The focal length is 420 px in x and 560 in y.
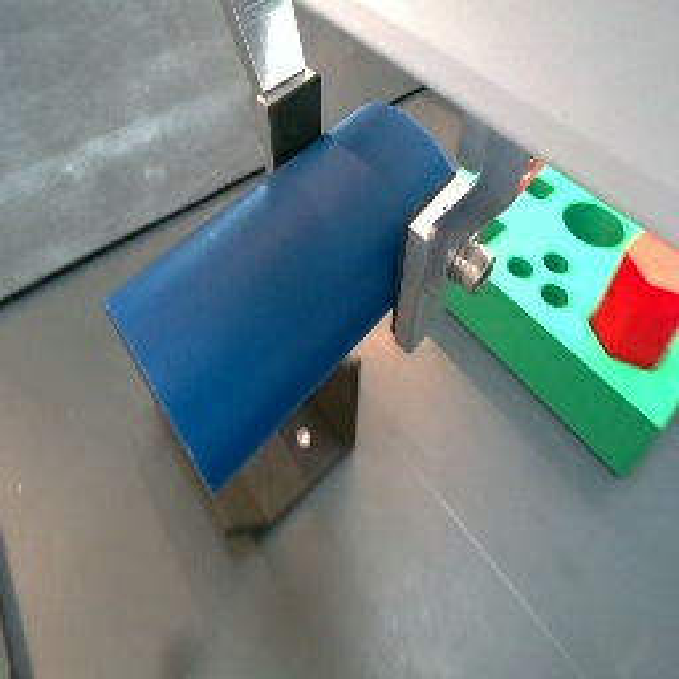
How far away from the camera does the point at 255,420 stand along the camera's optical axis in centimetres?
11.8

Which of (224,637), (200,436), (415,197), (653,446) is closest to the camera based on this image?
(200,436)

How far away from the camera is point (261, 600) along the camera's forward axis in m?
0.254

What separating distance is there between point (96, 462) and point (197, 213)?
0.233 metres

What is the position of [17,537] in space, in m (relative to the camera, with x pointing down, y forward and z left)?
(0.099, 0.274, 0.210)

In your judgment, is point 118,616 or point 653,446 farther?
point 653,446

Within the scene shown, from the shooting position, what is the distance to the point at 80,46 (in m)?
0.418

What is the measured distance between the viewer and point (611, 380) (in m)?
0.278

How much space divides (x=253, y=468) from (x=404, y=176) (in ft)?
0.676

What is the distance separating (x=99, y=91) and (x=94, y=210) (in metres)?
0.095

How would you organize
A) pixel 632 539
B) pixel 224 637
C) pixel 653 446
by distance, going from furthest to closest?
pixel 653 446, pixel 632 539, pixel 224 637

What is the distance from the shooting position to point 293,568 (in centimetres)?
26.4

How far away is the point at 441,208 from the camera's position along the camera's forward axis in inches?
4.45

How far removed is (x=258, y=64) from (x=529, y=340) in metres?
0.262

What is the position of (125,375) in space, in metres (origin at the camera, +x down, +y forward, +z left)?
(0.023, 0.343, 0.172)

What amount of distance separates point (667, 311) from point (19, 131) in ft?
1.783

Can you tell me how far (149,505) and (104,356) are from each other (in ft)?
0.401

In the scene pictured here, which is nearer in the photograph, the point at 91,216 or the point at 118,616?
the point at 118,616

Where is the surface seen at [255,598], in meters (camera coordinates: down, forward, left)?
(0.120, 0.255, 0.047)

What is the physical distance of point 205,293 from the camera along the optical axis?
0.369 feet

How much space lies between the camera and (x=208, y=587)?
258 millimetres

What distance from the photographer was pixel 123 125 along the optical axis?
1.411 ft

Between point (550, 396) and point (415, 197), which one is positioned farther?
point (550, 396)
